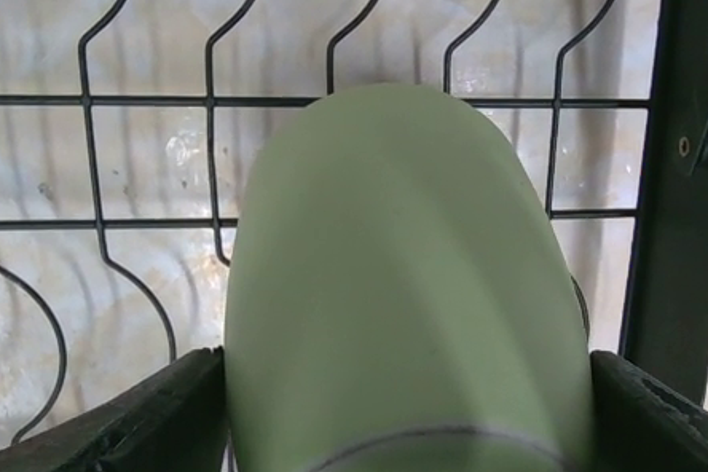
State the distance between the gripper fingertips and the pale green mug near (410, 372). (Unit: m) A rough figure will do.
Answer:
0.04 metres
